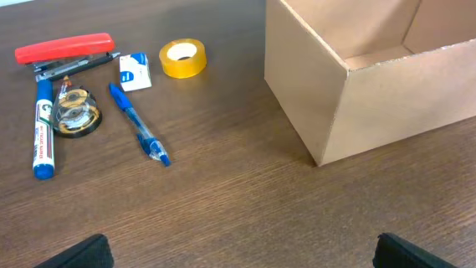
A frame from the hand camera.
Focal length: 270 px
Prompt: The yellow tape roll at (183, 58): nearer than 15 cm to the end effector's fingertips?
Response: No.

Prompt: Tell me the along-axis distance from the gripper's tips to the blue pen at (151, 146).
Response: About 15.9 cm.

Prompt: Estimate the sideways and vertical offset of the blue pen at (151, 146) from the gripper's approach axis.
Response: It's 8.8 cm to the left and 3.5 cm down in the gripper's frame.

